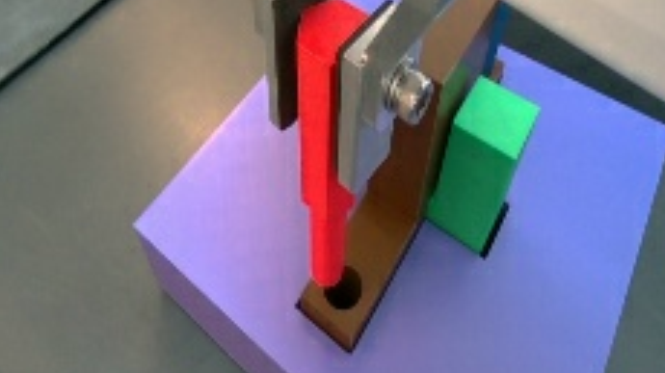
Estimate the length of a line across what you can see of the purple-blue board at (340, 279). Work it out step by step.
Actual size ≈ 24.2 cm
Edge pixels: (140, 222), (607, 356)
Apparent size = √((607 − 140)² + (356 − 222)²) = 486 px
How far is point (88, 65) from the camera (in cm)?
40.1
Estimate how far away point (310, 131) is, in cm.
14.5
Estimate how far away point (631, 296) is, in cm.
28.1
